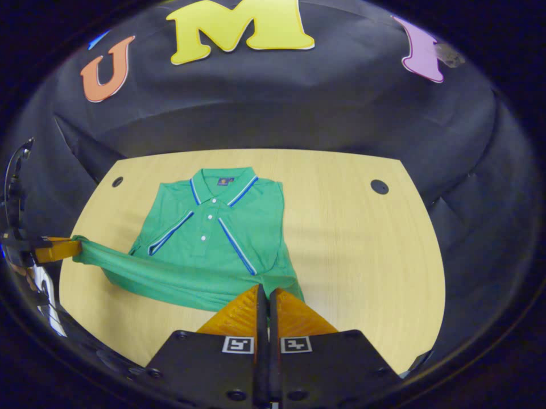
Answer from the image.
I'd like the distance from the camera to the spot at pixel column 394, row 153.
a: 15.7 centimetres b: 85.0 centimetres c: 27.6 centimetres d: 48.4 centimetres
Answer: d
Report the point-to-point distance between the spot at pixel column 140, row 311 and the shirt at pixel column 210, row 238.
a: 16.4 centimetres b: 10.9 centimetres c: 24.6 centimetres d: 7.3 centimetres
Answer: c
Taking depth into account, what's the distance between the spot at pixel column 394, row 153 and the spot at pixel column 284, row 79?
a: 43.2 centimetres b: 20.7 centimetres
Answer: a
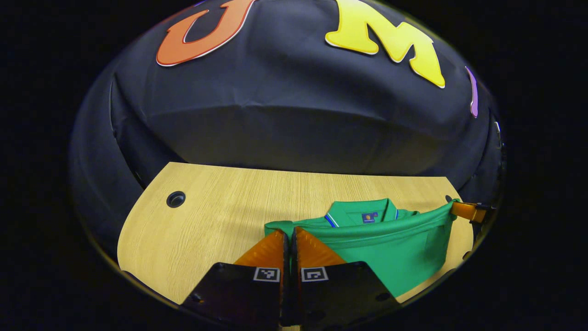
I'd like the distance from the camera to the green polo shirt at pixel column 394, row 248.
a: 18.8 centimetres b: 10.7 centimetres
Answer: a
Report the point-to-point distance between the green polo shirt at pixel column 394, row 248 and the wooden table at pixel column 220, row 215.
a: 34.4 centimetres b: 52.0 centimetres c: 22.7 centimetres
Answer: a
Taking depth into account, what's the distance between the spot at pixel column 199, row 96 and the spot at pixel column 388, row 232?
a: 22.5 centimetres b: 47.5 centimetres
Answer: b
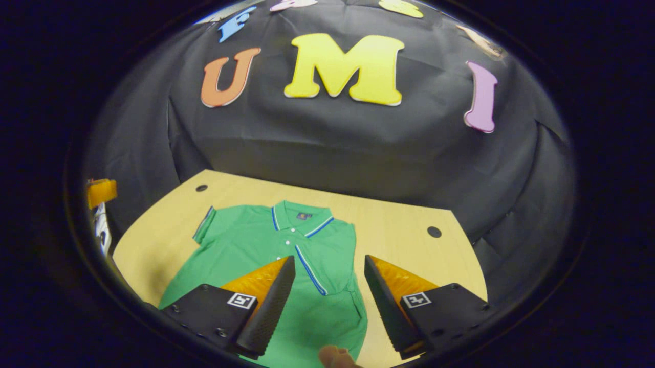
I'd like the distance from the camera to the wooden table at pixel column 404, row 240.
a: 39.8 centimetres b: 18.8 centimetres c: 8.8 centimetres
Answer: a
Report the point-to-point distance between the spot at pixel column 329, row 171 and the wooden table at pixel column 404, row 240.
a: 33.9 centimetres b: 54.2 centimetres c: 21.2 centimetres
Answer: a
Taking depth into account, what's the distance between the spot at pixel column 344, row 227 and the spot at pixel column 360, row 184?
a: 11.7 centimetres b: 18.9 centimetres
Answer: b
